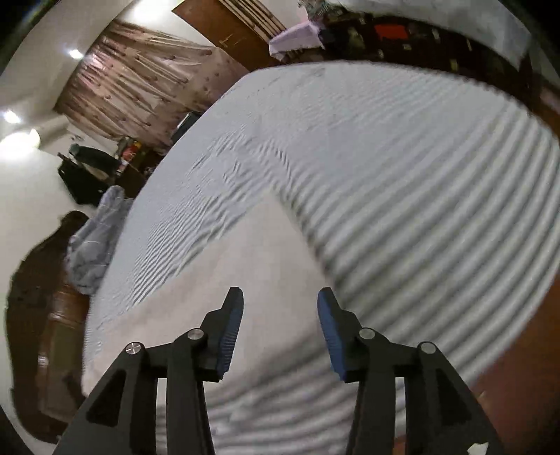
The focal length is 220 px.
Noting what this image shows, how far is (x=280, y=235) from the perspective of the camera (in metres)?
0.183

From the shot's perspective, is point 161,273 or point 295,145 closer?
point 295,145

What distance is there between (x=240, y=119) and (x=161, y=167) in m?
0.821

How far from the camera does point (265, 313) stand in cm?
15.4

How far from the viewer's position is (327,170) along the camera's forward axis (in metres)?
0.180

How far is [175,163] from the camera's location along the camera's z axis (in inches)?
28.07

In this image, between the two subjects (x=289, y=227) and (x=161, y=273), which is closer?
(x=289, y=227)

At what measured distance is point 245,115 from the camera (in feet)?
1.460

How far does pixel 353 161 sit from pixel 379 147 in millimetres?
27

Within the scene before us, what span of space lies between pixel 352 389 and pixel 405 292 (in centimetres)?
6.3

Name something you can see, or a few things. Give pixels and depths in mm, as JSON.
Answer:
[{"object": "striped sheet", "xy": [437, 209], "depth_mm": 108}, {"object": "pants", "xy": [244, 280], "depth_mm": 185}]

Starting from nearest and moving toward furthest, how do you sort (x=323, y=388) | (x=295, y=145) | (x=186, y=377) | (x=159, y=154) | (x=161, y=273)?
(x=186, y=377), (x=323, y=388), (x=295, y=145), (x=161, y=273), (x=159, y=154)

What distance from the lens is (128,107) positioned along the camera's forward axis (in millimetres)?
2221

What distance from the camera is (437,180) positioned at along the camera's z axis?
0.114 meters

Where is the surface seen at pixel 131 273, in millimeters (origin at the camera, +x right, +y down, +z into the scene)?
(-387, 100, 459)

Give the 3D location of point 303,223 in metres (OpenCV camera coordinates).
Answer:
(0.020, -0.010, 0.171)

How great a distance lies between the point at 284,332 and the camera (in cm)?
13.7

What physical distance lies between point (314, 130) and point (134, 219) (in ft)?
2.971
